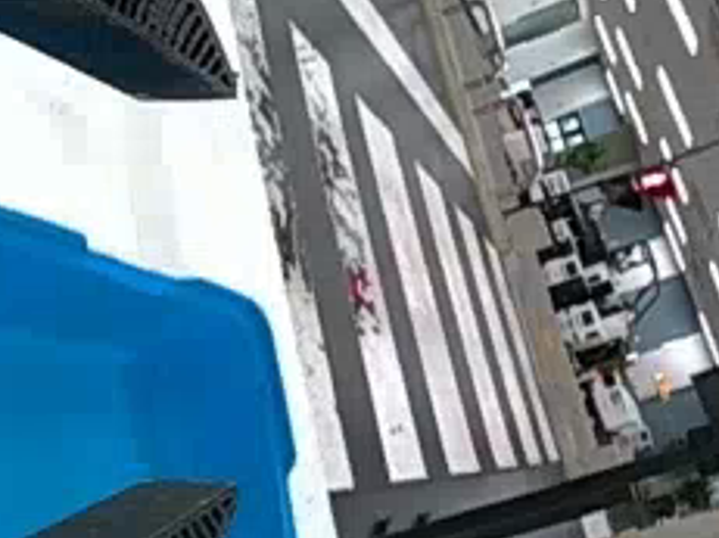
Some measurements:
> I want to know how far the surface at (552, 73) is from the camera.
The surface at (552, 73) lies at roughly 7.45 m from the camera.
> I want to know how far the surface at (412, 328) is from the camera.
The surface at (412, 328) lies at roughly 3.52 m from the camera.
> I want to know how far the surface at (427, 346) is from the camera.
The surface at (427, 346) lies at roughly 3.65 m from the camera.
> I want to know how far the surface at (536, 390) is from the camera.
The surface at (536, 390) lies at roughly 6.43 m from the camera.
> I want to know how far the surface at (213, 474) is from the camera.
The surface at (213, 474) lies at roughly 0.47 m from the camera.
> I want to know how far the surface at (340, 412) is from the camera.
The surface at (340, 412) lies at roughly 2.49 m from the camera.
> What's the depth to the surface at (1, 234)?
The depth of the surface at (1, 234) is 0.34 m.
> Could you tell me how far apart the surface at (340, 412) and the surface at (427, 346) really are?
The estimated distance from the surface at (427, 346) to the surface at (340, 412) is 1.24 m.
